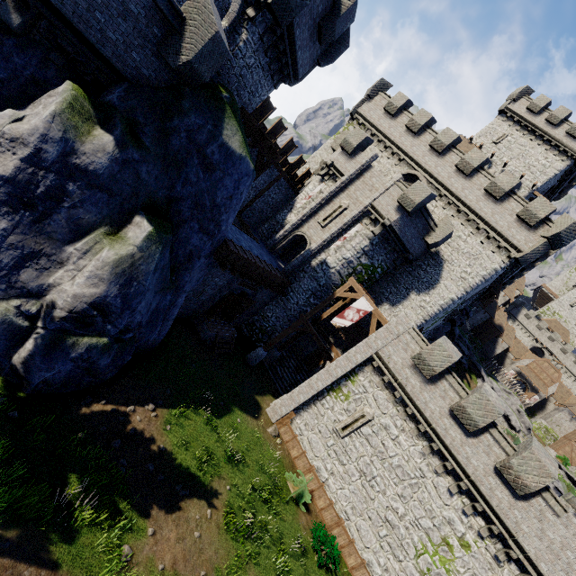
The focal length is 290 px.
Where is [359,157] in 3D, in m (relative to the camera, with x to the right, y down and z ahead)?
(5.59, -10.23, 22.50)

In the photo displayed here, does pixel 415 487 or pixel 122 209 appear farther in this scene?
pixel 415 487

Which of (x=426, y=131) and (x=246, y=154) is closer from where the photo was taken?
(x=246, y=154)

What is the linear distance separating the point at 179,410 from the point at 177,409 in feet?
1.25

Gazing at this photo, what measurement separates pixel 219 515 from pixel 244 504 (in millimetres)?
1595

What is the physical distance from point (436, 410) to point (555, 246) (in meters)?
15.0

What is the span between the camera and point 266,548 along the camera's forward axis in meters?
12.5

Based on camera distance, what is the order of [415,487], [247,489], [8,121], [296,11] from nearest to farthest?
[8,121] → [296,11] → [247,489] → [415,487]

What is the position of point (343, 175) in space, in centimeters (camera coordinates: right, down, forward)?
(437, -885, 2275)

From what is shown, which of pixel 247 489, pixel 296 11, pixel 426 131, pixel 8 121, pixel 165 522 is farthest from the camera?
pixel 426 131

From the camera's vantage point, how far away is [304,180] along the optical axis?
26.4 metres

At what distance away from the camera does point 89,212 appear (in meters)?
8.88

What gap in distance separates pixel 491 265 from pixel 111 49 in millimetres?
24685

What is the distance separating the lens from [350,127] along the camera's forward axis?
2855 centimetres

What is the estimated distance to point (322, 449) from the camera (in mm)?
17688

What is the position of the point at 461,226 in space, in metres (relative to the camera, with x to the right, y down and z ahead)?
(13.68, -4.87, 22.73)

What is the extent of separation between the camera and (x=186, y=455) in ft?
39.3

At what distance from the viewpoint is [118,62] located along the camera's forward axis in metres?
8.80

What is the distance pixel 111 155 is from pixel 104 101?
5.74ft

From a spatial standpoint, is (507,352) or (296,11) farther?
(507,352)

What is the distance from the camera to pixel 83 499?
8344 mm

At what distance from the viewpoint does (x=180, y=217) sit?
1157 cm

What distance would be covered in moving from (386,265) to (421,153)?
10780mm
